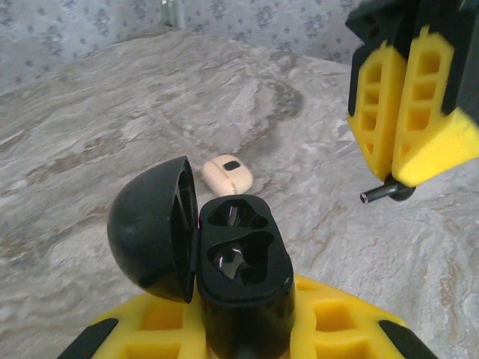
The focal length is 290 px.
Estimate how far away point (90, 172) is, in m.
0.332
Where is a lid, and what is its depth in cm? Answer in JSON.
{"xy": [152, 227], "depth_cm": 5.7}
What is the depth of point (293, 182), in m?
0.332
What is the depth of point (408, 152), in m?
0.131
